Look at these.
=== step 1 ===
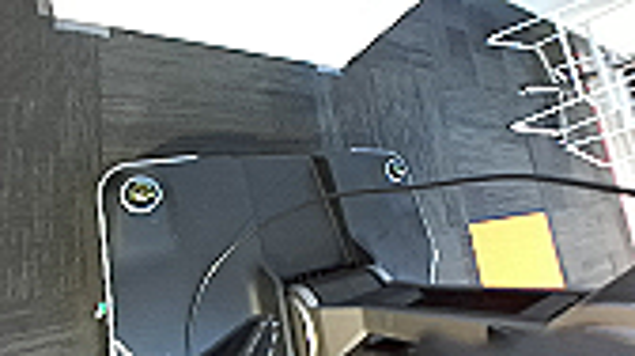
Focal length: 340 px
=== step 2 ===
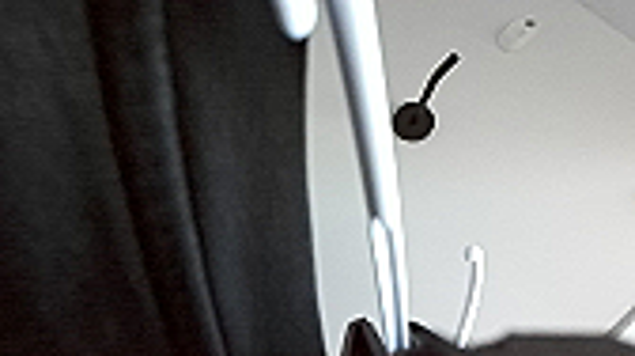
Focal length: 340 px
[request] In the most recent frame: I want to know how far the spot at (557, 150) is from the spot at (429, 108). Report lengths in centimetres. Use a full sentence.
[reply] The actual distance between the spot at (557, 150) and the spot at (429, 108) is close to 15 cm.
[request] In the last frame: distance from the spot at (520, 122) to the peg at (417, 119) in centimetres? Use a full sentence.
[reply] A string stretched from the spot at (520, 122) to the peg at (417, 119) would measure 11 cm.
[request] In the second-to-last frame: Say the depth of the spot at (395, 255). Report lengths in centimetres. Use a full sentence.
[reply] The scene depth at the spot at (395, 255) is 72 cm.
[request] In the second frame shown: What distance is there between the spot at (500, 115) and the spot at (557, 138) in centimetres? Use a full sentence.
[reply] The distance from the spot at (500, 115) to the spot at (557, 138) is 7 cm.
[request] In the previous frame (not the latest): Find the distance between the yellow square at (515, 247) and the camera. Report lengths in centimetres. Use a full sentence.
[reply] The range from the camera to the yellow square at (515, 247) is 146 cm.
